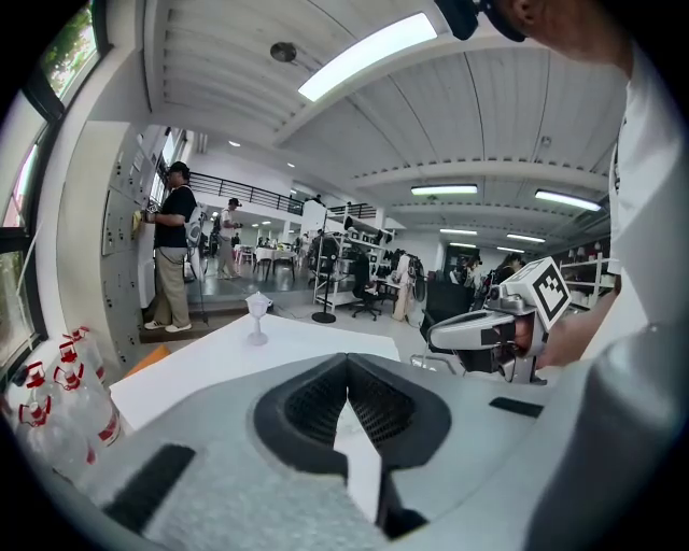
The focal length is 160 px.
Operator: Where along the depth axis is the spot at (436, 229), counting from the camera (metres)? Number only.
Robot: 4.75
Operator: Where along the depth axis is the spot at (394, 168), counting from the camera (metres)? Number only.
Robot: 2.76
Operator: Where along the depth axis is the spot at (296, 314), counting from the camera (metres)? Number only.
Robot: 2.60
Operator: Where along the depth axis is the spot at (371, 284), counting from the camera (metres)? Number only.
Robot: 3.36
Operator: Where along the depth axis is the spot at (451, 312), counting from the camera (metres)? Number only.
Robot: 1.60
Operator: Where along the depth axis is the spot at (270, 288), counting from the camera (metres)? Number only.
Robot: 2.94
